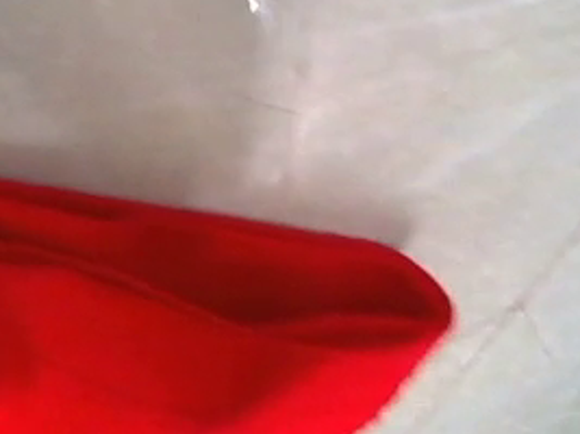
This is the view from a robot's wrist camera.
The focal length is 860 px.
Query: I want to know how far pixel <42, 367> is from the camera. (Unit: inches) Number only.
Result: 3.6
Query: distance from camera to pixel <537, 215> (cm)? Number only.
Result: 11.5
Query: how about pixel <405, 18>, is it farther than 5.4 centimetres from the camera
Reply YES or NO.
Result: YES
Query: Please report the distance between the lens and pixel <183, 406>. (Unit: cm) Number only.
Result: 10.3
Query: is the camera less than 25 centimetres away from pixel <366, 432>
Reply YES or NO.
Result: YES
